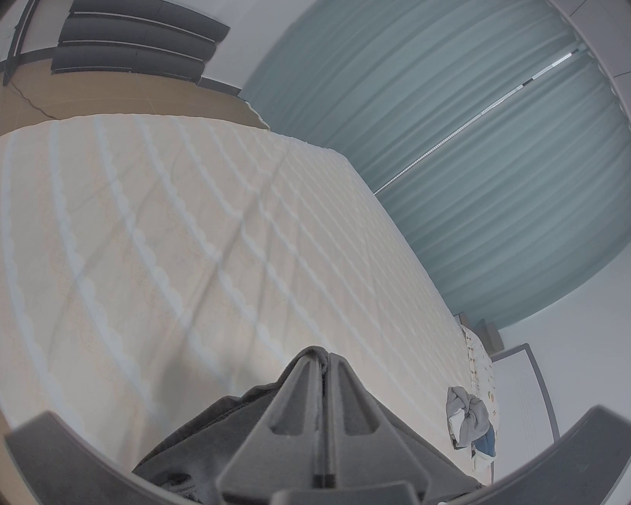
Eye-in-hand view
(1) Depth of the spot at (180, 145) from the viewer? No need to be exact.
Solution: 29cm
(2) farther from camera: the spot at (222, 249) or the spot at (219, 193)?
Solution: The spot at (219, 193)
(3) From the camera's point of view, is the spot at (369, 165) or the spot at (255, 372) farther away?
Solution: The spot at (369, 165)
